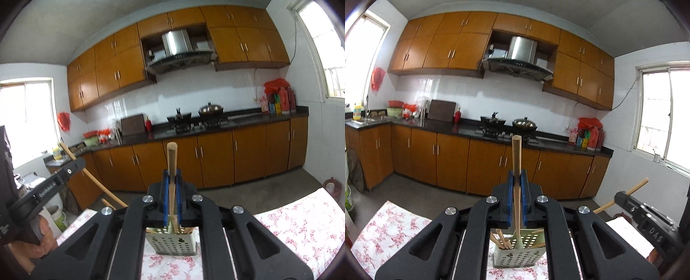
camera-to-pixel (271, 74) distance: 1.41 meters
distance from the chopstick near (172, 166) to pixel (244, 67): 1.97 meters
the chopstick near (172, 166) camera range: 0.10 meters
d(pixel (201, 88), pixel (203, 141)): 0.83 meters
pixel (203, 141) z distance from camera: 1.34 meters
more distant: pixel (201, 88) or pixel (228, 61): pixel (201, 88)
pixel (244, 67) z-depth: 1.43 meters
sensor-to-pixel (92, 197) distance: 1.53 meters
